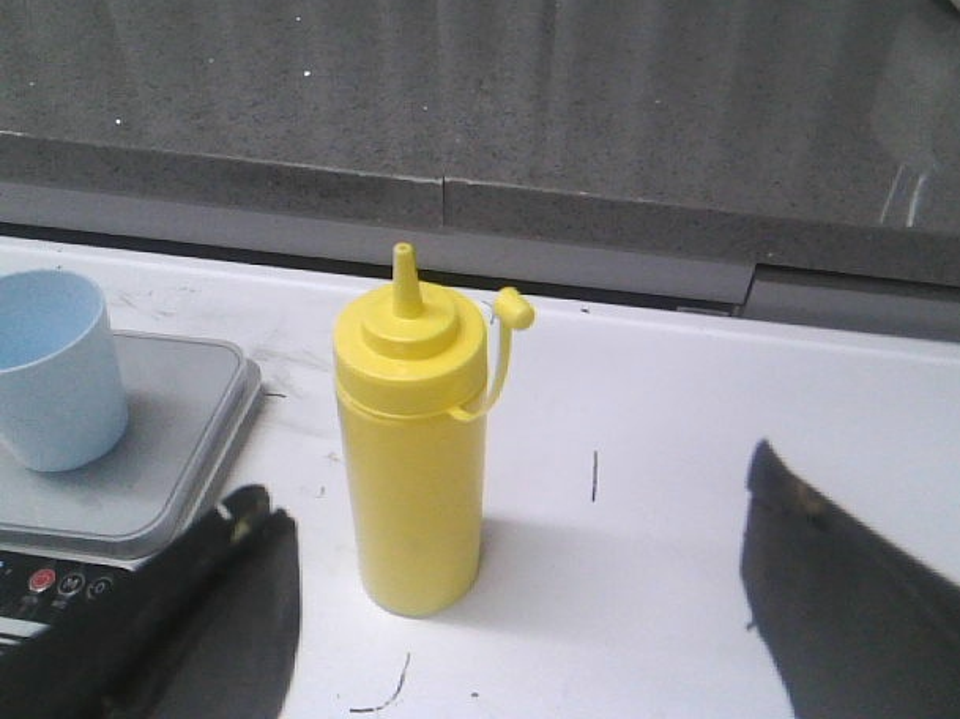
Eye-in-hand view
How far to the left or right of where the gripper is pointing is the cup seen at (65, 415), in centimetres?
21.2 cm to the left
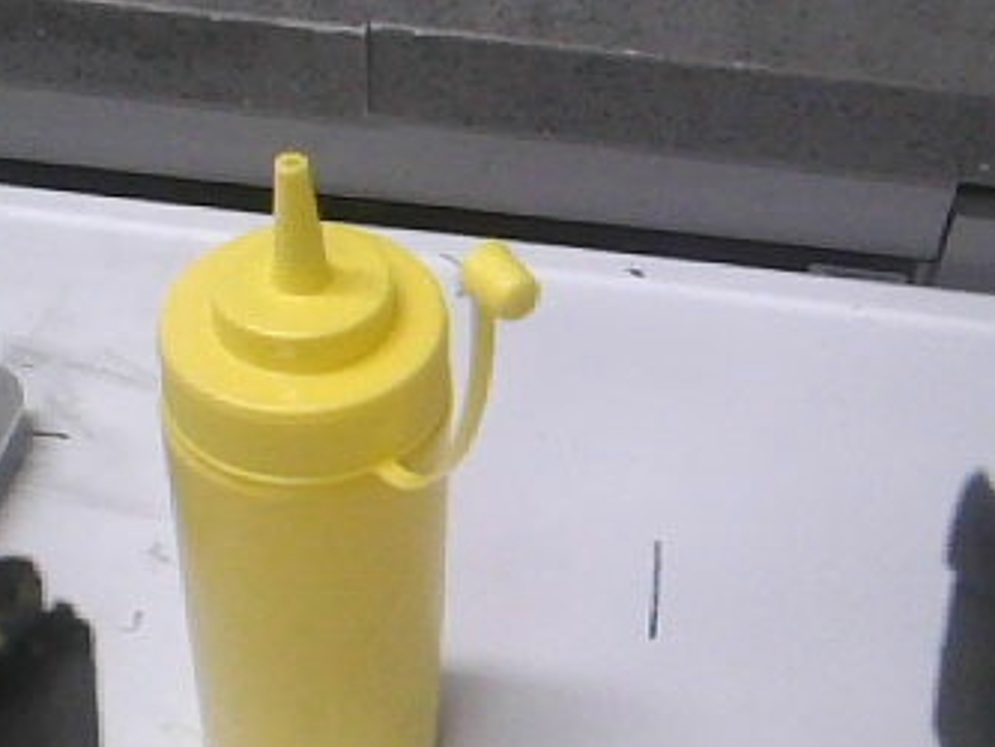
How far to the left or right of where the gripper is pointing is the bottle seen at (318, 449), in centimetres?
3.5 cm to the left
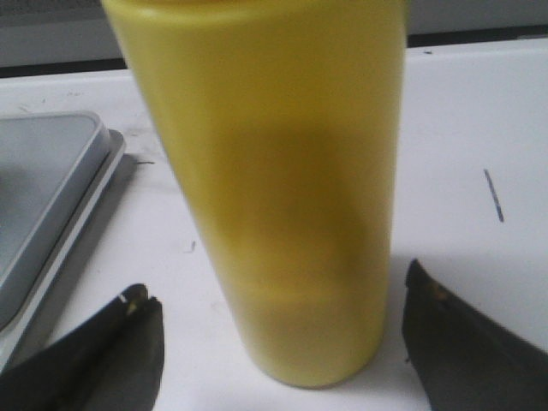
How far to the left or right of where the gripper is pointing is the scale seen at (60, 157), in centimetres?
12.0 cm to the left
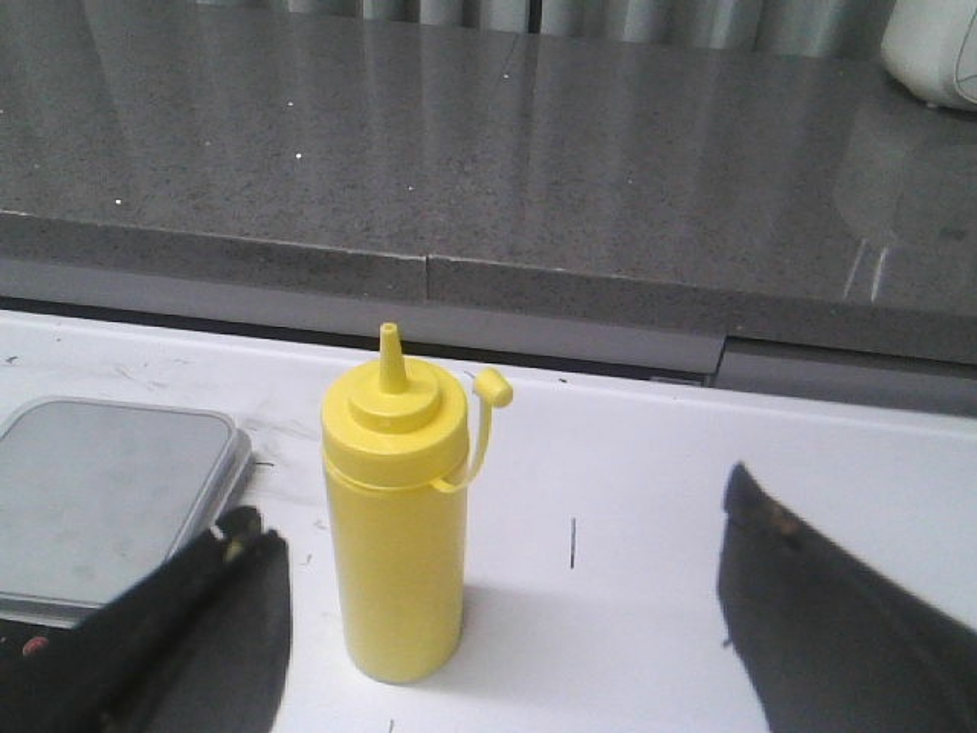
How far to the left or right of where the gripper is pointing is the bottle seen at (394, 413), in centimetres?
3.8 cm to the left
